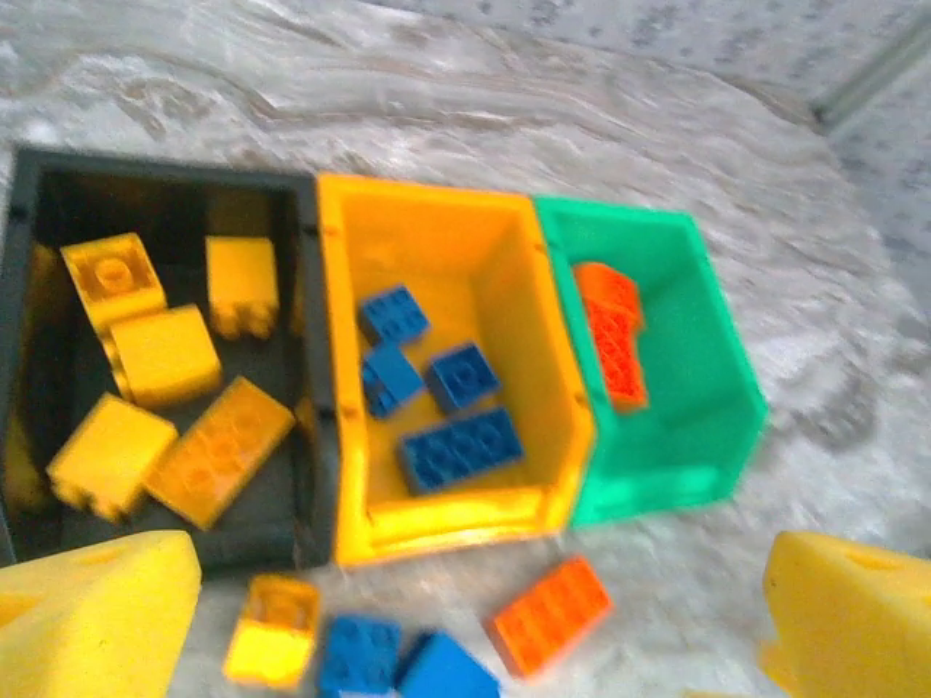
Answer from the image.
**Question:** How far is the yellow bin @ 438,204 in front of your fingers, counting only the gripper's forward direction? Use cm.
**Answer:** 23.8 cm

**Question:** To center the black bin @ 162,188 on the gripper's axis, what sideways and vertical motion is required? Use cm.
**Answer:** Left by 14.4 cm; up by 2.7 cm

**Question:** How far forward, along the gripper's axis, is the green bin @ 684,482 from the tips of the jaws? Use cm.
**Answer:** 19.7 cm

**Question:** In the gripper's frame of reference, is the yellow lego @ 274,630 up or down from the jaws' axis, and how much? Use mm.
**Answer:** Down by 135 mm

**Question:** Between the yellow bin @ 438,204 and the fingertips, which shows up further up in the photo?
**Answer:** The yellow bin @ 438,204

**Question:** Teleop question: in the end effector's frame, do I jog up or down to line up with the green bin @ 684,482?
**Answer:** Down

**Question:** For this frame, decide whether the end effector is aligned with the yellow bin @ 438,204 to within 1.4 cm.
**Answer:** Nope

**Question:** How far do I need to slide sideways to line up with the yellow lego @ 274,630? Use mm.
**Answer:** Left by 85 mm

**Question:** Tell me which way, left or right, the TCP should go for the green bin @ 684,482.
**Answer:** Right

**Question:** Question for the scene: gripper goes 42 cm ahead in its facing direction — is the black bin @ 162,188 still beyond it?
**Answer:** Nope

